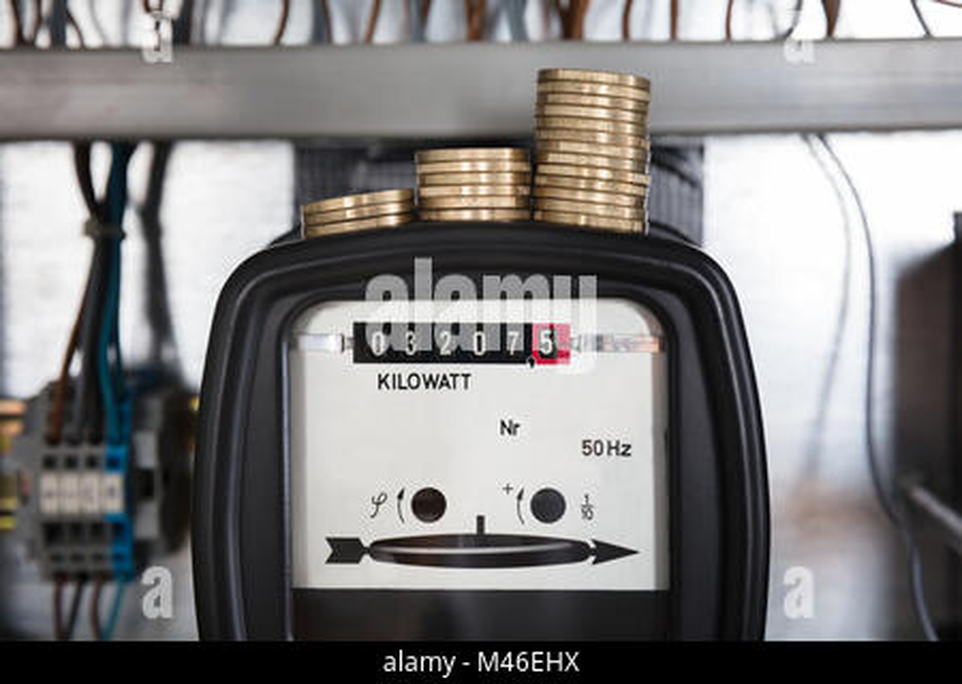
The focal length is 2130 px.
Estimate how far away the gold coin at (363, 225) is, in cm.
45.5
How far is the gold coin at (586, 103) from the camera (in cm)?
44.9
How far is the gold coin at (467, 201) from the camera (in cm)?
44.9
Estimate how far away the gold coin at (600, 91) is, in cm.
44.8
